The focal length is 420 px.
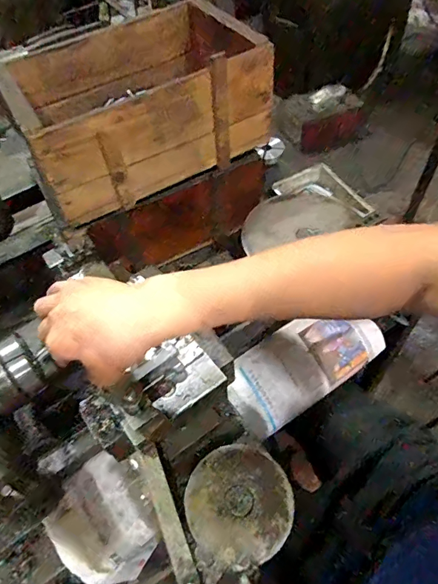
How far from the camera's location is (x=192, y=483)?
39.8cm

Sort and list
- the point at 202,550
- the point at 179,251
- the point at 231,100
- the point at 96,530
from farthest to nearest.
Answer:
the point at 179,251, the point at 231,100, the point at 96,530, the point at 202,550

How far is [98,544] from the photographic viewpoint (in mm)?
527

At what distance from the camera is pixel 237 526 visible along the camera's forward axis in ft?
1.24

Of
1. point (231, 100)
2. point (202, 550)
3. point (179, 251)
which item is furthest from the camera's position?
point (179, 251)

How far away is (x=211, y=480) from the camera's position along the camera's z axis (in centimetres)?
39.9

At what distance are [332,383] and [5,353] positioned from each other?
0.45 m

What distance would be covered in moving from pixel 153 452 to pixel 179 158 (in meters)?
0.42

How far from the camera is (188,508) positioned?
38.7cm

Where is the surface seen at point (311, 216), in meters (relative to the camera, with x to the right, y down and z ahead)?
(0.142, -0.116, 0.641)

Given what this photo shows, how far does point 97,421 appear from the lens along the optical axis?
0.47 metres

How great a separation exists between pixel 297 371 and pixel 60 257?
38.0cm

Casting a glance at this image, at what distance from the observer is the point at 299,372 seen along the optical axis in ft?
2.06

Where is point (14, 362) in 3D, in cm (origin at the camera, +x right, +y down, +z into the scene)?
(-20.0, 6.9, 40.0)

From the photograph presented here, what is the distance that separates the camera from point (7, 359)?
399 mm

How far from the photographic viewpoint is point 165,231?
2.324 ft

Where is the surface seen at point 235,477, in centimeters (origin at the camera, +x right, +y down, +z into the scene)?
(1.6, 17.7, 40.0)

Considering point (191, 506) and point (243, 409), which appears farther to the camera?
point (243, 409)

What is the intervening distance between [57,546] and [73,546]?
0.02 meters

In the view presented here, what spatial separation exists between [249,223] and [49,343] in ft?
1.24

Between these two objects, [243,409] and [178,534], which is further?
[243,409]

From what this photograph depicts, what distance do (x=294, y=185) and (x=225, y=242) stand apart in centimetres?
21.0
